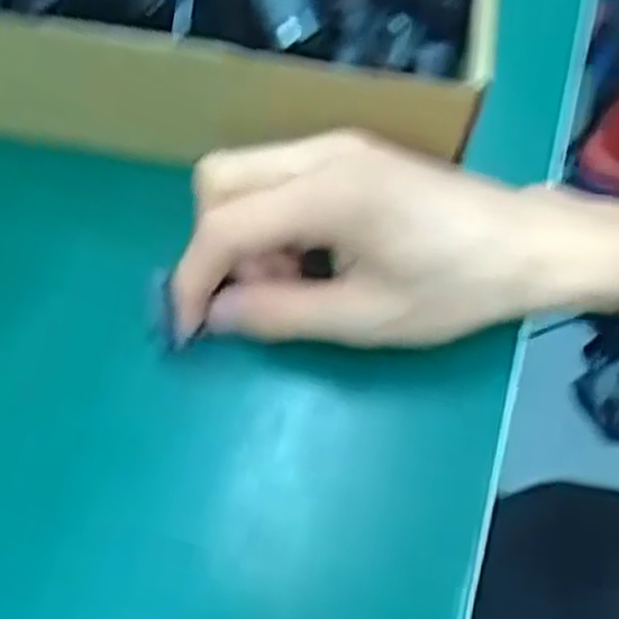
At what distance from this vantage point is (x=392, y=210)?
0.30 metres

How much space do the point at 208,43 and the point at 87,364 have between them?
184mm

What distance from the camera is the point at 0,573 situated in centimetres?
42.2

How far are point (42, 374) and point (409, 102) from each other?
0.23 meters

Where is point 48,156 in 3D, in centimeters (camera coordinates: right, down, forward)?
(-11.5, -6.7, 37.7)

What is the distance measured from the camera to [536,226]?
32.1cm

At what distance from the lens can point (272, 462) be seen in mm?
435

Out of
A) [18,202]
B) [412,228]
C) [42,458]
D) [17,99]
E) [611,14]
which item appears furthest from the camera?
[611,14]

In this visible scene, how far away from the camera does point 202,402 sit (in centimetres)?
43.0

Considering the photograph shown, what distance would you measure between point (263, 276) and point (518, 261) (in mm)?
92

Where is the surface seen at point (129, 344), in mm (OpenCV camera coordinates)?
(-87, 17, 424)

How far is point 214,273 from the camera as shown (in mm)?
309

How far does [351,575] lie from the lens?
1.410 ft

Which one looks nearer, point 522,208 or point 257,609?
point 522,208

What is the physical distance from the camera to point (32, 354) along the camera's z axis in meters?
0.42

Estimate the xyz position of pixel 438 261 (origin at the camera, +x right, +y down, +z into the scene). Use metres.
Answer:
(0.044, -0.017, 0.303)

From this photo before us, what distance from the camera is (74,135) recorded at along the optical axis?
0.36m

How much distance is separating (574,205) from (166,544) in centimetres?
24.7

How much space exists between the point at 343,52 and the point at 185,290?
0.12 metres

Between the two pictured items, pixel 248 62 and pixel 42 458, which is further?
pixel 42 458

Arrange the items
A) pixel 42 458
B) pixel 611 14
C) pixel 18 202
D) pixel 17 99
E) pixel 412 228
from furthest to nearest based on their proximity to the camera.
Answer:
pixel 611 14, pixel 42 458, pixel 18 202, pixel 17 99, pixel 412 228

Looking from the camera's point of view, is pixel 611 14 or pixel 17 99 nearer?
pixel 17 99

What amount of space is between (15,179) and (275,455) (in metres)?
0.18
